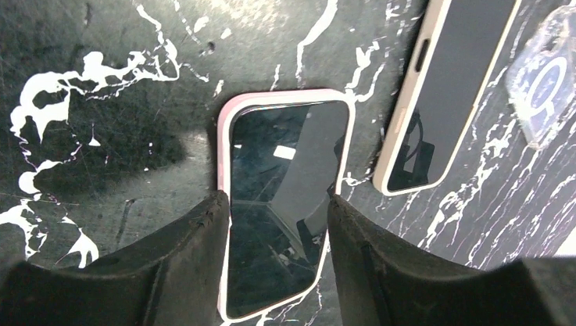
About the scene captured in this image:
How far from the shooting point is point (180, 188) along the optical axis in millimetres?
166

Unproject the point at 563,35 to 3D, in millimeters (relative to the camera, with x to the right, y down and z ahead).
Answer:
(232, -107, 284)

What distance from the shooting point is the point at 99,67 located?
0.12 metres

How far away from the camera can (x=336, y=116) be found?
0.596ft

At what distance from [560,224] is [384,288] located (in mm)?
703

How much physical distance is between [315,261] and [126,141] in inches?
5.89

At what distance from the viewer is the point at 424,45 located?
196 millimetres

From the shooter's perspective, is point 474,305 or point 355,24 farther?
point 355,24

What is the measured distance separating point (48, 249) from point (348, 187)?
0.17 m

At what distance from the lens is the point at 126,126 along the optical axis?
0.14m

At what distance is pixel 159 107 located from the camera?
0.14 metres

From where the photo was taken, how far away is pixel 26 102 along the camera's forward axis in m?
0.12

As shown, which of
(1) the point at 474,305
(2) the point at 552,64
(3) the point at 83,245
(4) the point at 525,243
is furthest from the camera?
(4) the point at 525,243

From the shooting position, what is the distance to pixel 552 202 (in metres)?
0.50

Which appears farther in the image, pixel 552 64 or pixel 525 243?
pixel 525 243

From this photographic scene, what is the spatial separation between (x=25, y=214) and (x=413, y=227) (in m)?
0.29

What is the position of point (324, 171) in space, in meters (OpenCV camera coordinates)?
(0.021, 0.005, 0.198)

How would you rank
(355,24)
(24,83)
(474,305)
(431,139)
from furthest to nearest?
(431,139) > (355,24) > (24,83) > (474,305)

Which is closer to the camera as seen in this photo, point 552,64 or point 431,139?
point 431,139

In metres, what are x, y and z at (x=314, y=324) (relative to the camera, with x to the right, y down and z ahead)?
(0.024, 0.143, 0.301)

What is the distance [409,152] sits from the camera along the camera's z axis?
232 millimetres

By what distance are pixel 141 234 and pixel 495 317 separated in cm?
16.2

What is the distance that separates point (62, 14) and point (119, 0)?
1.9 centimetres
